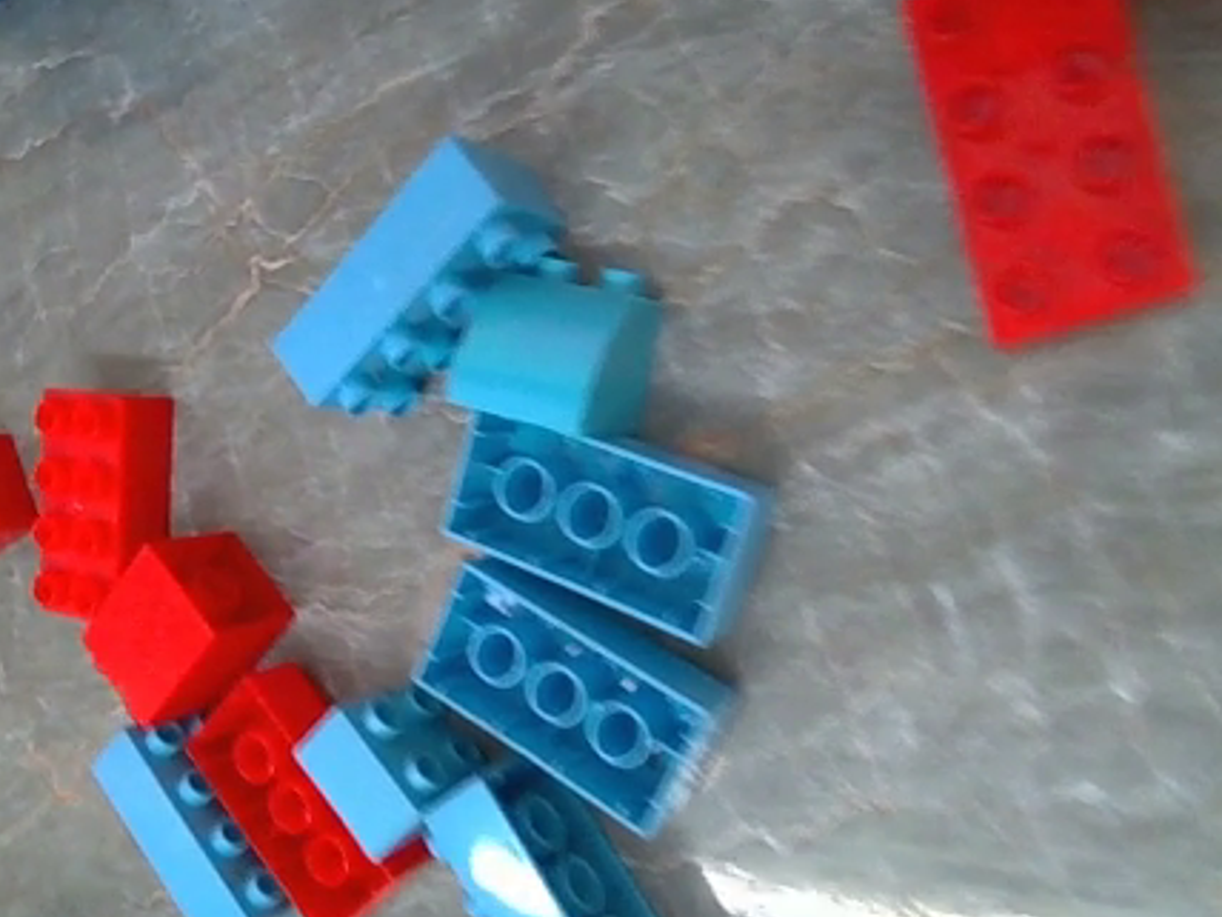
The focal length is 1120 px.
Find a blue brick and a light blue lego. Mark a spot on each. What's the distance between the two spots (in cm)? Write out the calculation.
Blue brick: pixel (652, 532), depth: about 22.6 cm
Light blue lego: pixel (475, 218), depth: about 22.5 cm
Offset across the image: about 7.3 cm
Depth offset = 22.6 - 22.5 = 0.1 cm
Total distance = sqrt(offset across the image^2 + depth offset^2) = sqrt(7.3^2 + 0.1^2) = 7.3 cm
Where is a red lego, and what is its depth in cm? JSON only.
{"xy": [1026, 55], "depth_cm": 18.5}
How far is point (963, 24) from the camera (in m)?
0.188
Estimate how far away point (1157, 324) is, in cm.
19.7
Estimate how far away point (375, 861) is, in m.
0.258
